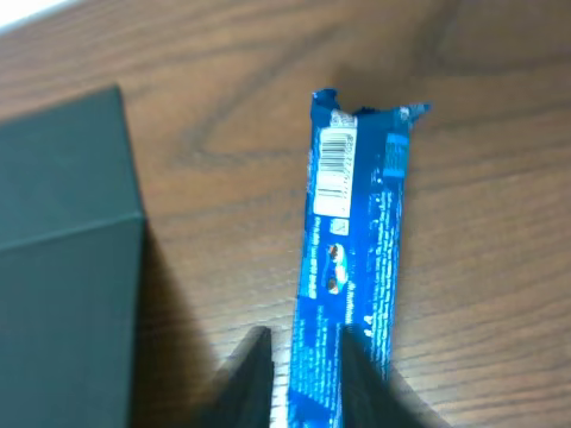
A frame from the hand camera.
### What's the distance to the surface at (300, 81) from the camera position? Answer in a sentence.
The surface at (300, 81) sits about 20.1 cm away.

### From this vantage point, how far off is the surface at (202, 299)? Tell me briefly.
Around 21.8 cm.

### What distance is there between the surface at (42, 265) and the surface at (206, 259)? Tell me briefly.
About 10.2 cm apart.

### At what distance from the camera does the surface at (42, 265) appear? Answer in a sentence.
The camera is 23.4 cm from the surface at (42, 265).

